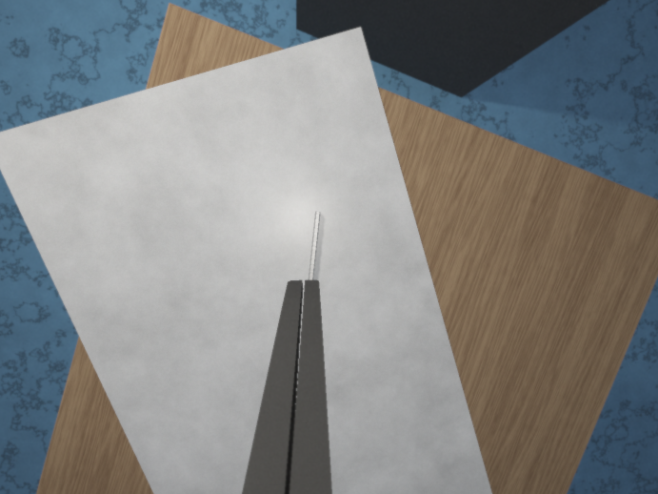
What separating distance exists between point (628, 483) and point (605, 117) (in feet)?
4.523

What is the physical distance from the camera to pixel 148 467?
28.5 centimetres

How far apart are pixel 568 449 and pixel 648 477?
1503mm

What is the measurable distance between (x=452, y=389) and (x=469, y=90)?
889 mm

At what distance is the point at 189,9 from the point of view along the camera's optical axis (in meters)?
0.851

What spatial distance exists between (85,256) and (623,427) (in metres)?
1.741

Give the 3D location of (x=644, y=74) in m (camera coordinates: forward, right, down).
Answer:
(1.014, 1.033, -0.563)

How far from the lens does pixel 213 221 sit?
26.4 centimetres

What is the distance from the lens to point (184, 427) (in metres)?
0.284

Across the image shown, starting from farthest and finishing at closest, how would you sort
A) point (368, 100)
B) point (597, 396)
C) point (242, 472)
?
point (597, 396)
point (242, 472)
point (368, 100)

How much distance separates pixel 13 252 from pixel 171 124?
3.261 feet

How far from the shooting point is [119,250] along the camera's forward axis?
0.851 ft

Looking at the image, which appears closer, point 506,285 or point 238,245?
point 238,245

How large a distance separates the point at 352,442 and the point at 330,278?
164 millimetres

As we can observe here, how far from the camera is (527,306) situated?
307mm

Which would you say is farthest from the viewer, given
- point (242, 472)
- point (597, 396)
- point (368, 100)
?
point (597, 396)

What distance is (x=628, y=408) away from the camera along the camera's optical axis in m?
1.174

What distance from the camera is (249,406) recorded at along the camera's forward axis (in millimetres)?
288

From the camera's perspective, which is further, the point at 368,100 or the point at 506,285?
the point at 506,285

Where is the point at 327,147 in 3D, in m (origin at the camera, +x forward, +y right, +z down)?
(0.266, -0.002, -0.085)

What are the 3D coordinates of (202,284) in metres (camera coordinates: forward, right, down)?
(0.270, -0.109, 0.032)

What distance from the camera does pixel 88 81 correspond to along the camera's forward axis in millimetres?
848
